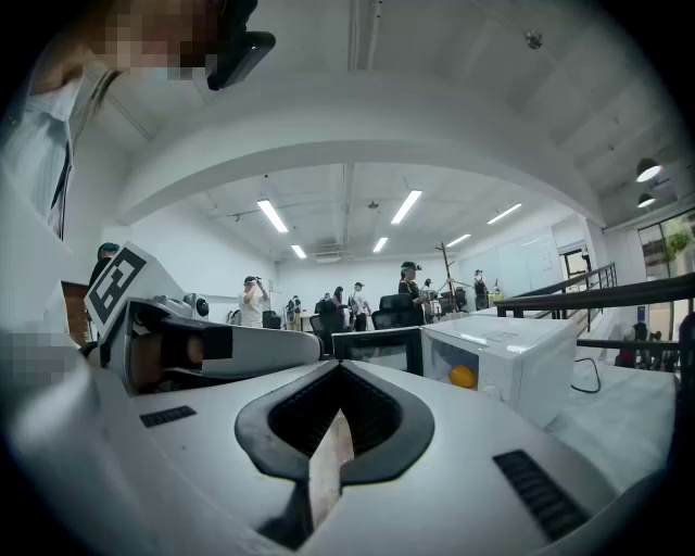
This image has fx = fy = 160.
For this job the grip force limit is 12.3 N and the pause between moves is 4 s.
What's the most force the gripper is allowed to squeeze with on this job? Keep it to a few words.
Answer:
12.3 N
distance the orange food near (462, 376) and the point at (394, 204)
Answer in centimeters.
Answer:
About 399 cm.
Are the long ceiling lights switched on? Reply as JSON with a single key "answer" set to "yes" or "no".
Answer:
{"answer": "yes"}
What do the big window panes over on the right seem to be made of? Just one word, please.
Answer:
Glass
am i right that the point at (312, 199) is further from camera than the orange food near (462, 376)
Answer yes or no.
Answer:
yes
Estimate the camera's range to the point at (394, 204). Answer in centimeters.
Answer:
That's 368 cm.
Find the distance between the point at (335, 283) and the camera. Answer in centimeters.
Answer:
The depth is 518 cm.
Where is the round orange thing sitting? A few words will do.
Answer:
Inside the open white microwave
